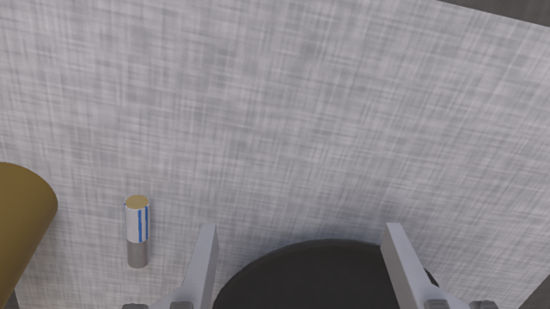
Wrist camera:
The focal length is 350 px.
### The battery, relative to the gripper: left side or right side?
left

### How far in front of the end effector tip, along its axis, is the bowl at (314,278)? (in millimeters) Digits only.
58

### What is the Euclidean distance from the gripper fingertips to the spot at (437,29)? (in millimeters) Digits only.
114

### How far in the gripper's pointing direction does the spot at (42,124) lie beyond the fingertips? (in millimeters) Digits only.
64

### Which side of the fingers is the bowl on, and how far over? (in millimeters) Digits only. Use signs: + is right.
17

